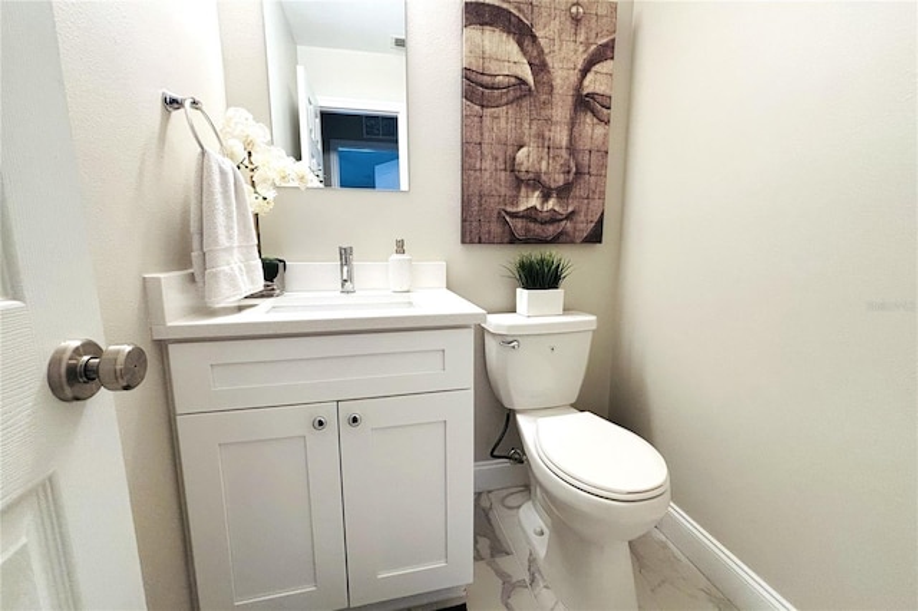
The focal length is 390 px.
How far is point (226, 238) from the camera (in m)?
0.917
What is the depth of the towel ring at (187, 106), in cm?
89.8
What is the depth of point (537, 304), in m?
1.439
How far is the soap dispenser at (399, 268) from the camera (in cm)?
138.7
